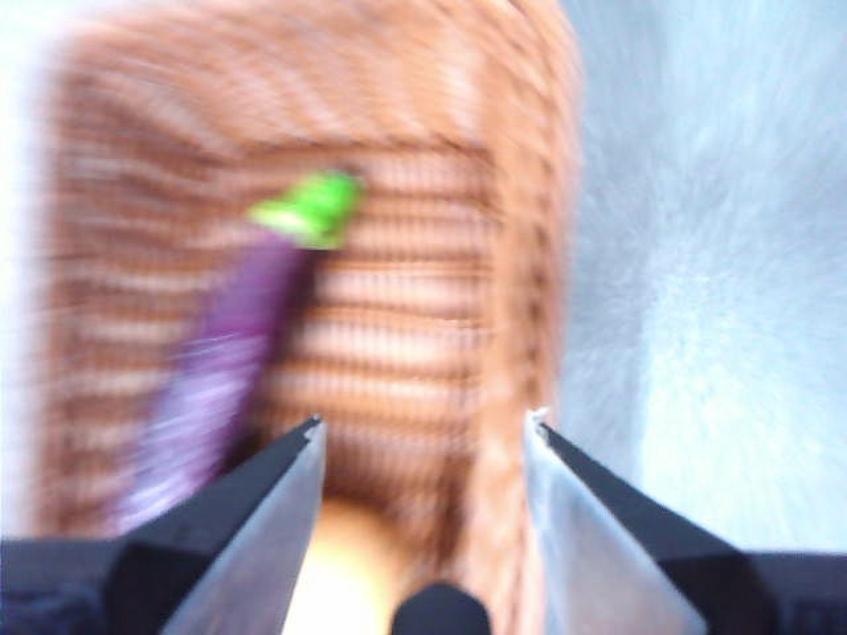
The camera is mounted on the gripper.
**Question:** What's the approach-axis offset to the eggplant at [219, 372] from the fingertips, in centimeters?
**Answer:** 7.4 centimeters

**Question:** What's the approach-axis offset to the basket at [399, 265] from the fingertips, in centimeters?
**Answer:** 11.4 centimeters

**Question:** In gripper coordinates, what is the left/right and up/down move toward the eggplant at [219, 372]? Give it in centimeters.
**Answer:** Left: 7.5 centimeters, down: 2.2 centimeters

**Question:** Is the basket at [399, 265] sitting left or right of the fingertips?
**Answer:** Left

